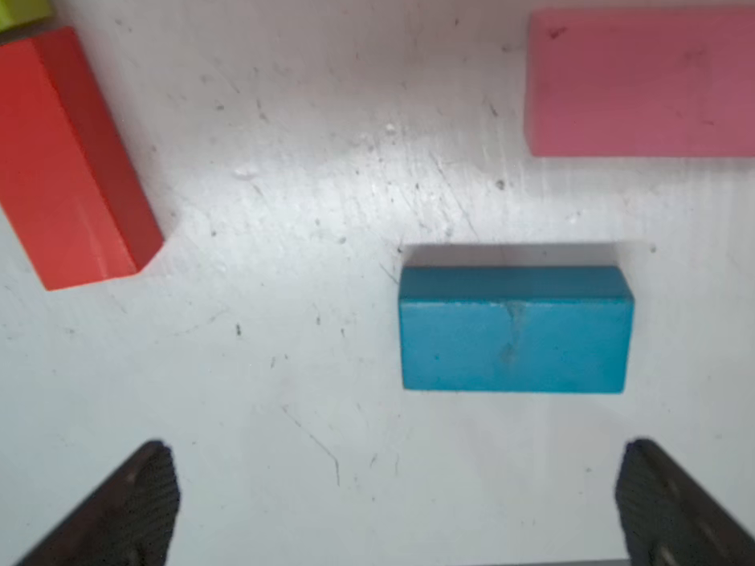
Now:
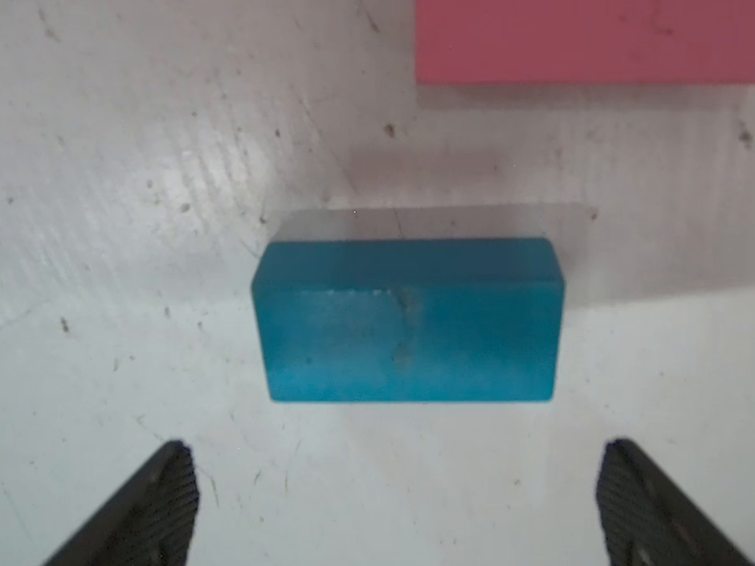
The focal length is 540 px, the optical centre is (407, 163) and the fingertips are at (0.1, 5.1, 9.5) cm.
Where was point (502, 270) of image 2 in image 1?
[585, 290]
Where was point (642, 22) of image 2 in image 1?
[692, 117]
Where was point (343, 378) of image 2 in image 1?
[462, 372]
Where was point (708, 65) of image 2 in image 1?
[739, 145]
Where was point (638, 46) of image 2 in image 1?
[689, 133]
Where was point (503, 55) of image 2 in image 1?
[594, 139]
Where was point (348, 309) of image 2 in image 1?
[471, 317]
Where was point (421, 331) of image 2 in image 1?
[524, 336]
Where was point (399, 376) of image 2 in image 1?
[505, 371]
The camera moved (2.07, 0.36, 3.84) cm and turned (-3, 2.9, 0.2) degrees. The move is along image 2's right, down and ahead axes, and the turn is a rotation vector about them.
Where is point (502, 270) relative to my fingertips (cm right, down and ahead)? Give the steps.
Match in image 1: (585, 290)
Lens distortion: small
Corrected for the turn = (585, 290) rotated by (3, -2.9, -0.2) degrees = (554, 258)
Shift in x = 554 − 502 = 52 px
Pixels from centre = 554 − 407 = 147 px
Depth = (focal length × move right − pixels from centre × move ahead) ÷ shift = (540 × 2.07 − 147 × 3.84) ÷ 52 = (1117.8 − 564.48) ÷ 52 = 553.32 ÷ 52 = 10.6 cm
Right of the camera = (x − centre x) × depth ÷ focal length = (502 − 407) × 10.6 ÷ 540 = 1.9 cm
Down from the camera = (y − centre y) × depth ÷ focal length = (270 − 163) × 10.6 ÷ 540 = 2.1 cm
From the fingertips = (right, down, depth) − fingertips = (1.9, 2.1, 10.6) − (0.1, 5.1, 9.5) = (1.8, -3.0, 1.1) cm
Between the fingers? no
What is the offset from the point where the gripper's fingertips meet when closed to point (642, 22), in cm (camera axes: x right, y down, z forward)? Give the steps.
Match in image 1: (692, 117)
Lens distortion: small, but non-square pixels can throw off triangulation
Depth ≈ 8.0 cm
Right of the camera = (x − centre x) × depth ÷ focal length = (642 − 407) × 8.0 ÷ 540 = 3.5 cm
Down from the camera = (y − centre y) × depth ÷ focal length = (22 − 163) × 8.0 ÷ 540 = -2.1 cm
From the fingertips = (right, down, depth) − fingertips = (3.5, -2.1, 8.0) − (0.1, 5.1, 9.5) = (3.4, -7.2, -1.5) cm
Between the fingers? no
